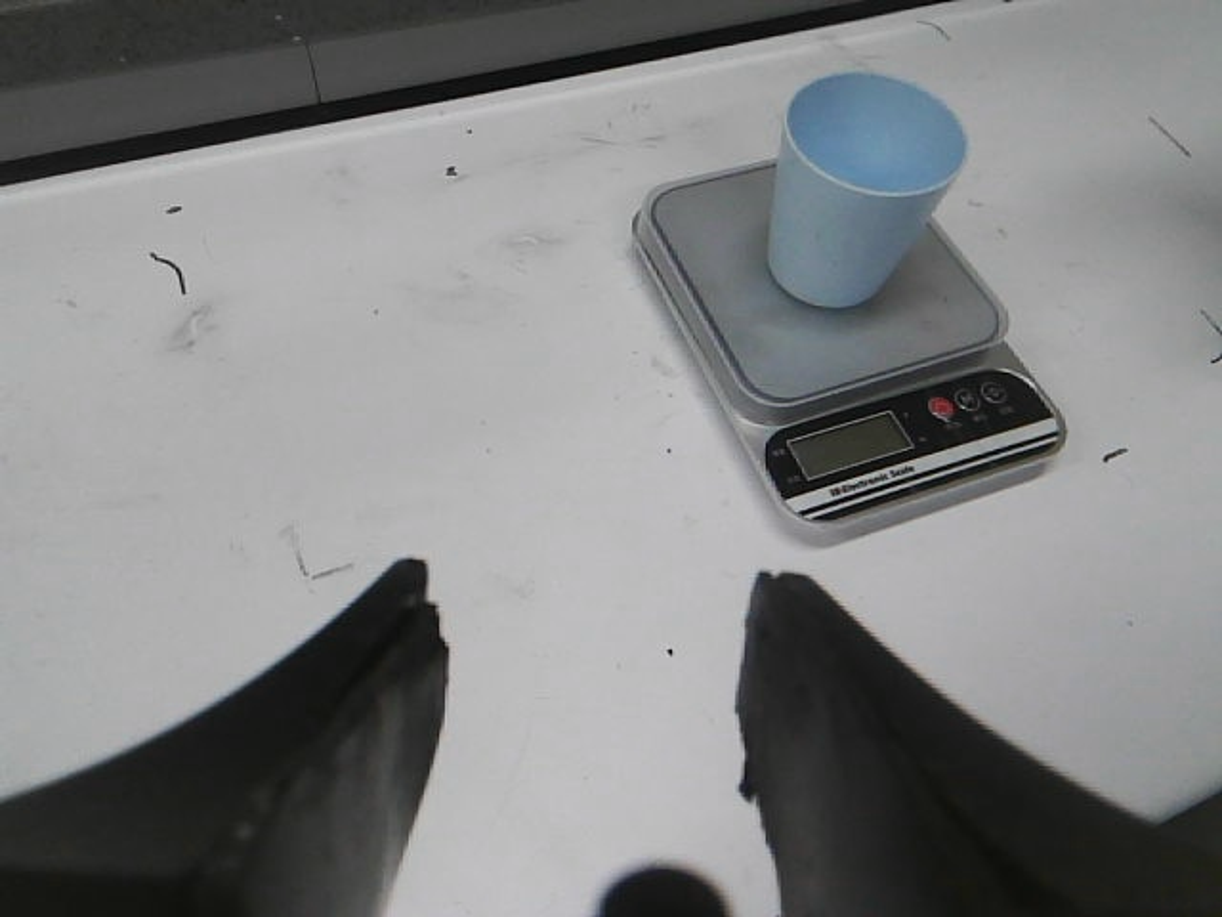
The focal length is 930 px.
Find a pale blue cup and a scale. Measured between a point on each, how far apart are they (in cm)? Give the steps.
Pale blue cup: pixel (871, 153), depth: about 42.5 cm
Scale: pixel (881, 411), depth: about 42.8 cm
Gap across the image: about 11.7 cm
Depth gap = 42.8 - 42.5 = 0.3 cm
Distance = sqrt(gap across the image^2 + depth gap^2) = sqrt(11.7^2 + 0.3^2) = 11.7 cm
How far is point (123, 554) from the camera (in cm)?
38.8
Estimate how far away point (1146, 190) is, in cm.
56.1
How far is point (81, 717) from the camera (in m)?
0.351
